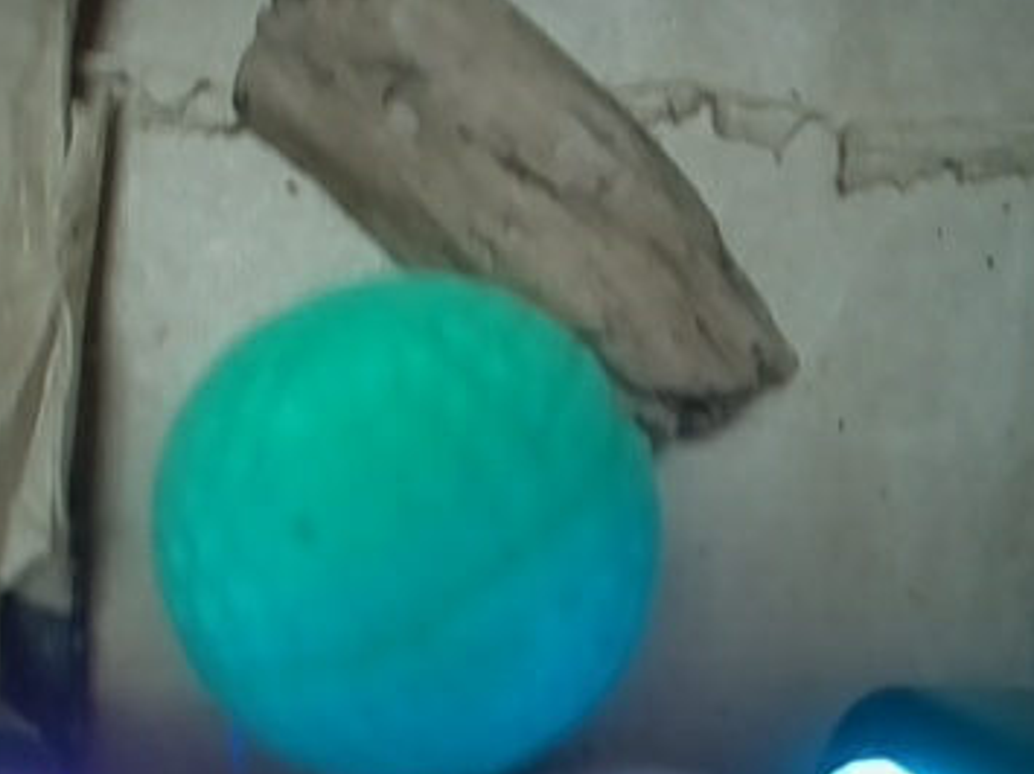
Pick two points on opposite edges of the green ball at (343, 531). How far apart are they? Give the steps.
Actual span ≈ 3.5 cm
Edge pixels: (155, 531), (656, 531)
Span in the image = 656 − 155 = 501 px
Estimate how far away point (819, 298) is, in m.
0.093
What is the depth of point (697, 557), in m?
0.095
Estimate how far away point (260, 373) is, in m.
0.065
